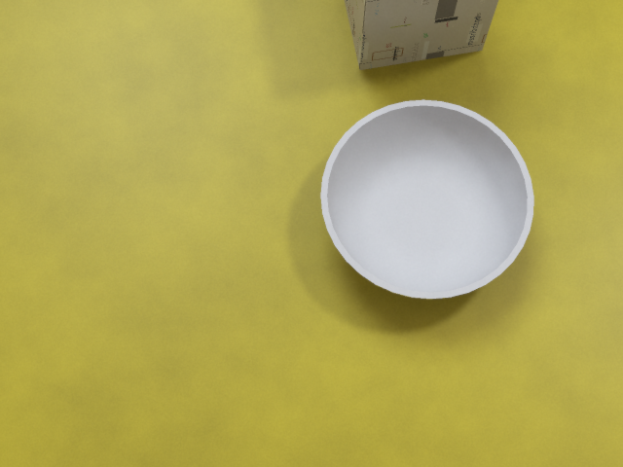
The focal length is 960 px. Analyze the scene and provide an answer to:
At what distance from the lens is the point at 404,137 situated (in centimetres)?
47.3

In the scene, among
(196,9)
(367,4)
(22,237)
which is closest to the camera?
(367,4)

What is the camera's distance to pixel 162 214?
47.3cm

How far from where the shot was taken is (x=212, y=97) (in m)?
0.494

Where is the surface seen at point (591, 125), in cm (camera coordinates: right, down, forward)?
(14.2, -5.5, 48.8)

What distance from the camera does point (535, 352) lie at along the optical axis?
1.477 feet

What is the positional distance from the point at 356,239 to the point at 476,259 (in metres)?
0.058

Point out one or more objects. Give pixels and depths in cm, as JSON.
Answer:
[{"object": "bowl", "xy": [427, 199], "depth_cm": 47.1}]

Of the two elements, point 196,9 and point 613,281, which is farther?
point 196,9

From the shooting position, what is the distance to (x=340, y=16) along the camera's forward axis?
20.05 inches

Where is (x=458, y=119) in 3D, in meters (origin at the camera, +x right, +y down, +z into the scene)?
(0.071, -0.055, 0.464)

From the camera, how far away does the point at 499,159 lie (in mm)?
461

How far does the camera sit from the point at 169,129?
48.8 cm

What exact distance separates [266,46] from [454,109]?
0.109m

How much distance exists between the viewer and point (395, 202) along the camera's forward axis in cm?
47.0

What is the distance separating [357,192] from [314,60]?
0.080 m

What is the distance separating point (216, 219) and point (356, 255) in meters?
0.074

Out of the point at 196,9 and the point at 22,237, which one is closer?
the point at 22,237
